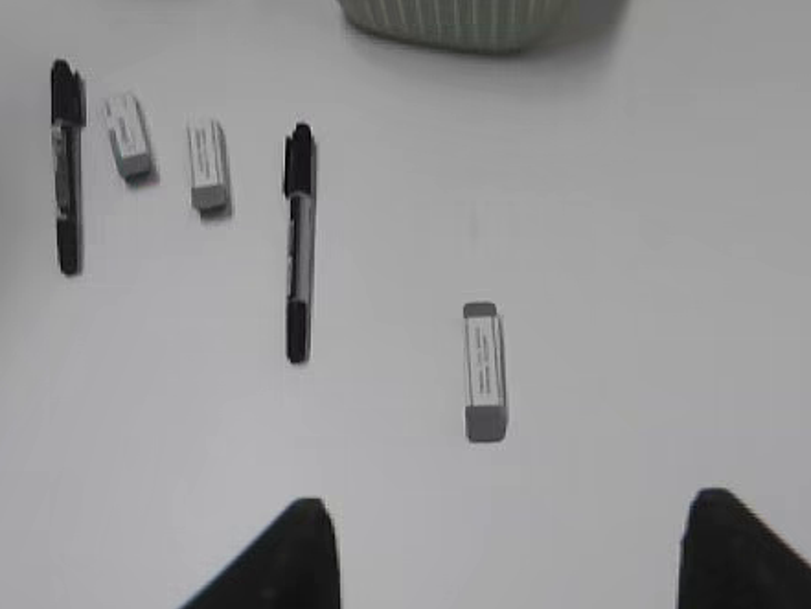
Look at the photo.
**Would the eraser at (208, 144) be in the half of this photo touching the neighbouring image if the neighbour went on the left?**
yes

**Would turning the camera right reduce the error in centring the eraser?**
no

